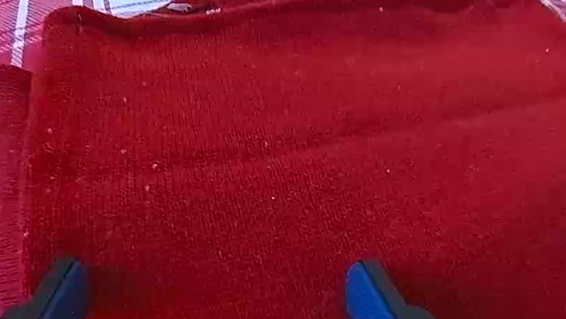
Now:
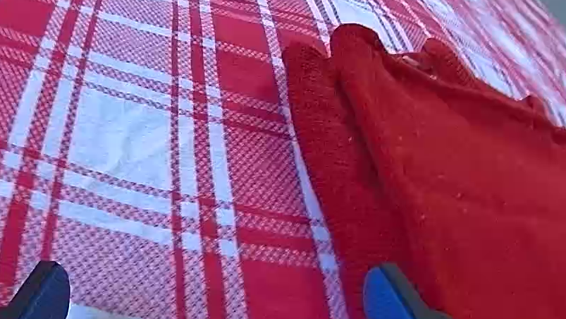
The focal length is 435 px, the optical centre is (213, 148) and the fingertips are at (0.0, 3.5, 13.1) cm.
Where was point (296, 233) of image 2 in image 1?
out of view
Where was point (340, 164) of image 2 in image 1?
[1, 185]
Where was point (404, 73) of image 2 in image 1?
[141, 30]
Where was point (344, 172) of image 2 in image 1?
[3, 191]
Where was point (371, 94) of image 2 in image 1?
[37, 91]
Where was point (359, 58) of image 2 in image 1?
[47, 48]
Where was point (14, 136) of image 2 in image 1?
out of view
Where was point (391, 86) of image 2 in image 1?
[111, 57]
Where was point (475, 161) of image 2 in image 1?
[231, 101]
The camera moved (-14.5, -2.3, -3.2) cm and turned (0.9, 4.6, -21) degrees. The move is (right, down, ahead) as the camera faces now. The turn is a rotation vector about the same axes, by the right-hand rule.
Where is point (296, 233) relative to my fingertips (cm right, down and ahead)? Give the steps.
Match in image 1: out of view, so can't triangulate
Depth by eye ≈ 17.1 cm
Right of the camera = (x − centre x) × depth / focal length = (296 − 213) × 17.1 / 435 = 3.3 cm
Down from the camera = (y − centre y) × depth / focal length = (233 − 148) × 17.1 / 435 = 3.3 cm
Offset = (right, down, depth) − fingertips = (3.3, 3.3, 17.1) − (0.0, 3.5, 13.1) = (3.3, -0.2, 4.0) cm
Between the fingers? no
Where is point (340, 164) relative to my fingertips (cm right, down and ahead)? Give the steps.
Match in image 1: (1, 185)
Lens distortion: significant, but it mostly cancels in the depth
With the camera's turn undone = (1, 185) rotated by (-0.9, -4.6, 21) degrees = (-44, 105)
Parallax in x = -44 − 340 = -384 px
Pixels from centre = -44 − 213 = -257 px
Depth = (focal length × move right − pixels from centre × move ahead) / parallax = (435 × (-14.5) − (-257) × (-3.2)) / (-384) = (-6307.5 − 822.4) / (-384) = -7129.9 / (-384) = 18.6 cm
Right of the camera ≈ 5.6 cm
Down from the camera ≈ 0.7 cm
Offset = (right, down, depth) − fingertips = (5.6, 0.7, 18.6) − (0.0, 3.5, 13.1) = (5.6, -2.8, 5.5) cm
Between the fingers? no
